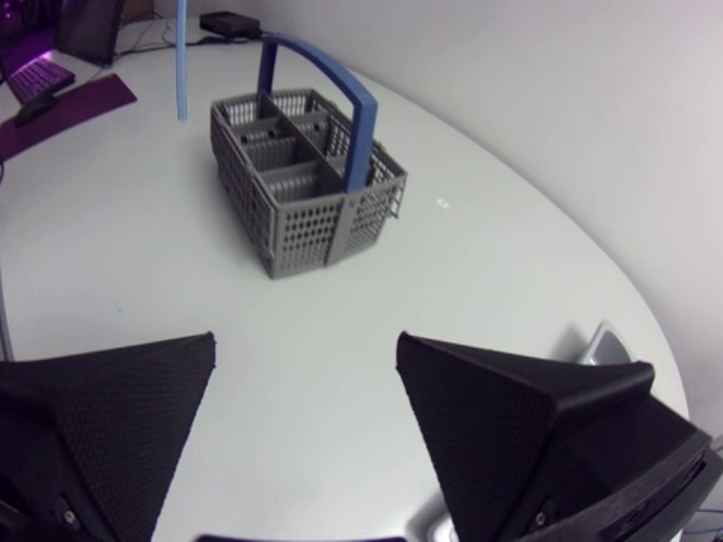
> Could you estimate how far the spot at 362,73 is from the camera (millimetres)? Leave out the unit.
811
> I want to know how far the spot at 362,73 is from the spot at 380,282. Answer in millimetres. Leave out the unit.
677
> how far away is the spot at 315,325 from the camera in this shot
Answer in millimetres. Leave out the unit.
349
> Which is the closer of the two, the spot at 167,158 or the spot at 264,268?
spot at 264,268
